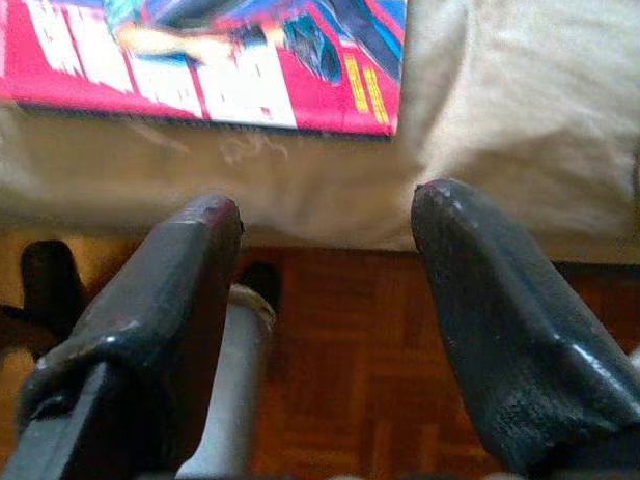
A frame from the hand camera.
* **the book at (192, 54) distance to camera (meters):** 0.20
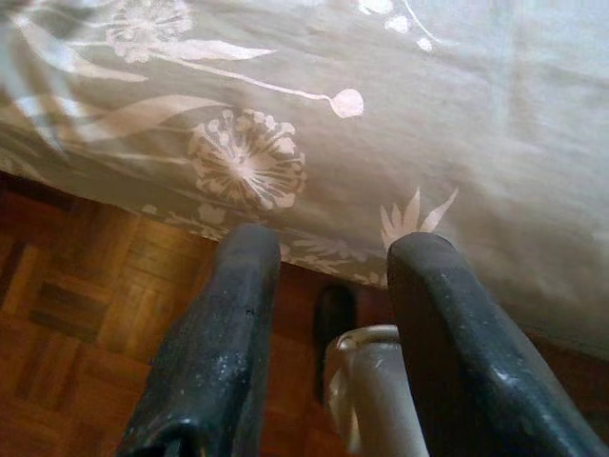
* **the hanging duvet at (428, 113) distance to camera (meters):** 0.25
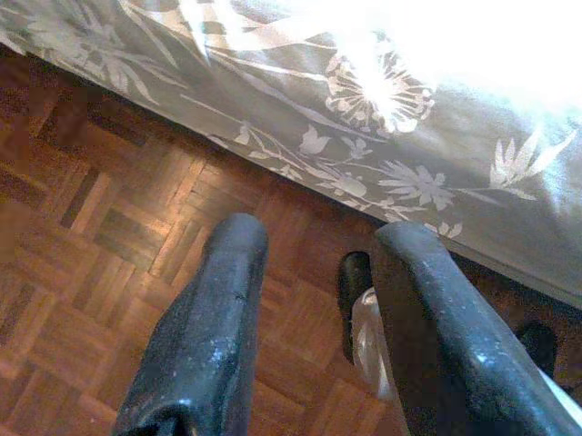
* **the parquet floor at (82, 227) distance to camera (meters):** 0.72
